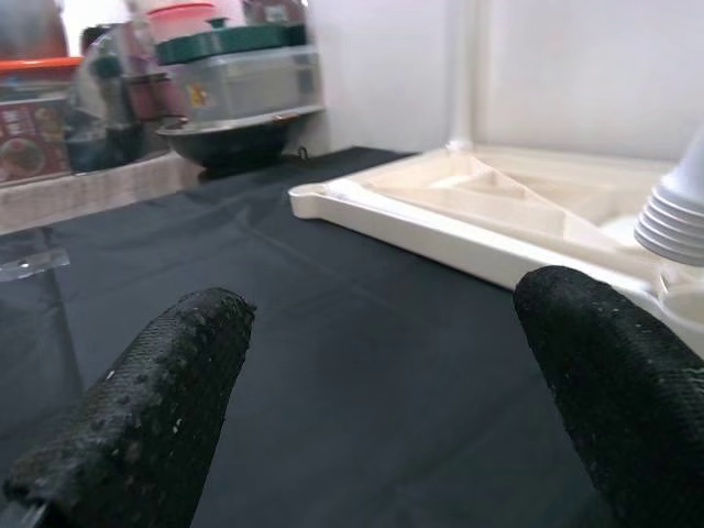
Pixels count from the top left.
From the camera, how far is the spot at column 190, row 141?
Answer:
Around 1.017 m.
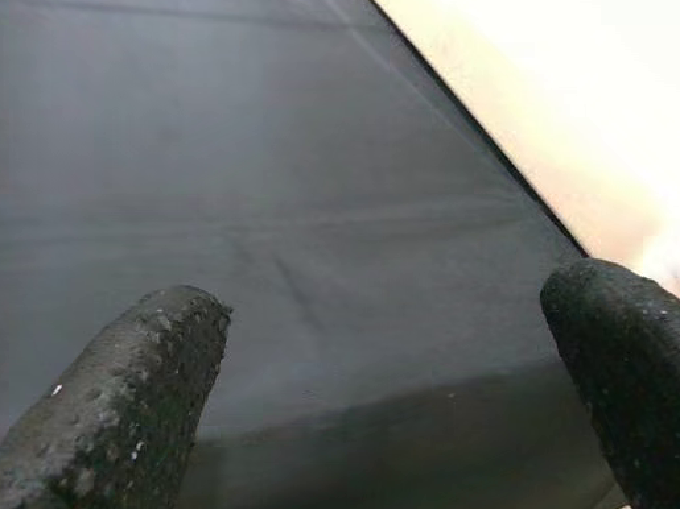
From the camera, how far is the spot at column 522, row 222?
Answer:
Around 0.305 m.
